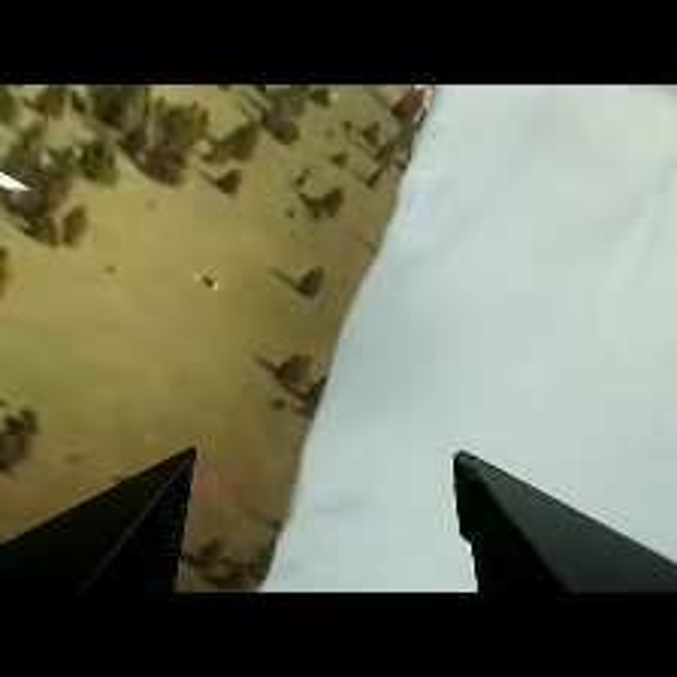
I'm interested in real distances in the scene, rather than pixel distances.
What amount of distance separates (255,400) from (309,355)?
0.03 metres

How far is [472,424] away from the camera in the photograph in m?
0.35

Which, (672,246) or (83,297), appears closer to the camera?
(83,297)

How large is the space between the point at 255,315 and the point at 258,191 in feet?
0.15

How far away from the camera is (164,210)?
0.25 m

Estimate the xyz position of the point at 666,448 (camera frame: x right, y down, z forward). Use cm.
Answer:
(20.8, 5.8, 43.0)

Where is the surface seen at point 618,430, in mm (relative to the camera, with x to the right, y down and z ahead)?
(168, 44, 403)

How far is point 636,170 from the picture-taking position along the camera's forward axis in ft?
1.14

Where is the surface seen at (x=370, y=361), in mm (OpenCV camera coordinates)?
(23, 4, 311)

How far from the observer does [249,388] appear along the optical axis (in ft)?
0.93

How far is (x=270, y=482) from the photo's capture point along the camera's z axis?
0.987 ft

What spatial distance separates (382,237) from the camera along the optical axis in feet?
0.97

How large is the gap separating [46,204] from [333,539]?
0.19 m

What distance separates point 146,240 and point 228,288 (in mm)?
36

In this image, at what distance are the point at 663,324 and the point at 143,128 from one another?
0.29 meters

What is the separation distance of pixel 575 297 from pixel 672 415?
0.402 ft

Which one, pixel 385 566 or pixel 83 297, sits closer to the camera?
pixel 83 297

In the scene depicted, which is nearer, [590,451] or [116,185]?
[116,185]

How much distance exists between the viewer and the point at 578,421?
0.39 metres

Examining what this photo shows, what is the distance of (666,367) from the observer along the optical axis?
0.40m

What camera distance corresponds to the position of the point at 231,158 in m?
0.26
